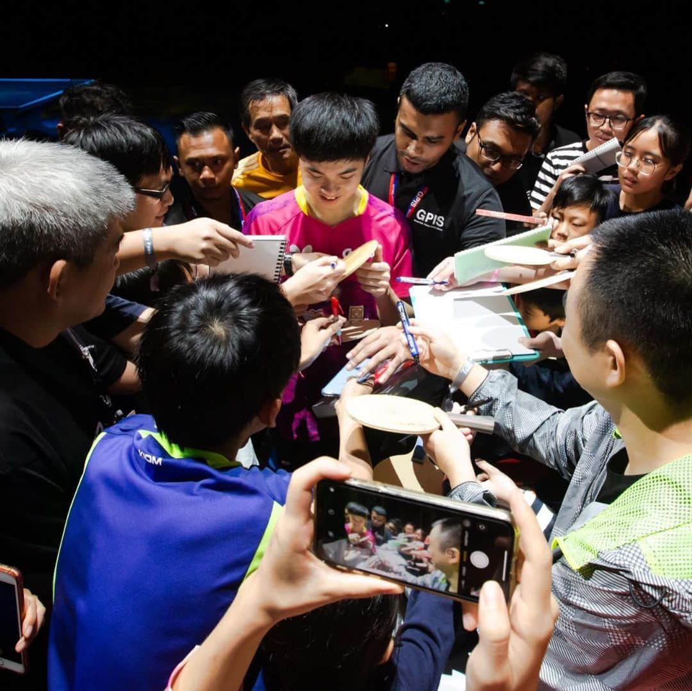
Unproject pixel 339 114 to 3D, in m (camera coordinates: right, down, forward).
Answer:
(-0.02, -0.80, 2.02)

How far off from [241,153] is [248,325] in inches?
159

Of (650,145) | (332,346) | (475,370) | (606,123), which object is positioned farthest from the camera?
(606,123)

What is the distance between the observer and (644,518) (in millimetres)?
872

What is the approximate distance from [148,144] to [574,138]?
2756 millimetres

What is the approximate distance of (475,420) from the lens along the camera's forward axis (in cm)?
153

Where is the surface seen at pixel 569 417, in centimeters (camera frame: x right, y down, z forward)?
(56, 18, 147)

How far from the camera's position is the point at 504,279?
6.48ft

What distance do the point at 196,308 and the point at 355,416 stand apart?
42 centimetres

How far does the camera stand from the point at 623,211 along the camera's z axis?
2.79 metres

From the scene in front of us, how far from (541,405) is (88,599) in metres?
1.13

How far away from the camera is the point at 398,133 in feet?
8.04

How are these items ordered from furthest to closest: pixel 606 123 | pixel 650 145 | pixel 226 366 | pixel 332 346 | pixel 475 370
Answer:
pixel 606 123 → pixel 650 145 → pixel 332 346 → pixel 475 370 → pixel 226 366

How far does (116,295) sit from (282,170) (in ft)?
4.86

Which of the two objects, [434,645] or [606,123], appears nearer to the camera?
[434,645]

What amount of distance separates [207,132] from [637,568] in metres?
2.65

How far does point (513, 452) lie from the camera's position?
1.86 m

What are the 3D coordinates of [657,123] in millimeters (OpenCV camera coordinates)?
(1437, -1024, 2695)

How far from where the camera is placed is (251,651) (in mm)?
837

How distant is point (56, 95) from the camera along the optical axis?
5.02 metres

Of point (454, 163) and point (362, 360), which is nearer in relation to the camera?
point (362, 360)

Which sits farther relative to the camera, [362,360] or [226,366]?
[362,360]

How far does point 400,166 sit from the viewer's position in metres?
2.53
